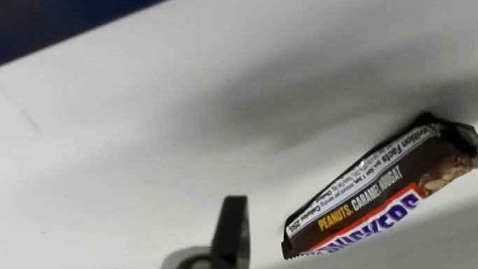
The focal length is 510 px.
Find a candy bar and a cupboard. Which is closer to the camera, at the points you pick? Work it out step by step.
Candy bar: at (383, 195), depth ≈ 23.1 cm
Cupboard: at (49, 202), depth ≈ 19.7 cm
Compare the depths: 19.7 < 23.1
Answer: cupboard
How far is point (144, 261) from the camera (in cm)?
27.4
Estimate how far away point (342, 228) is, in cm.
24.9
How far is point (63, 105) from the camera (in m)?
0.151
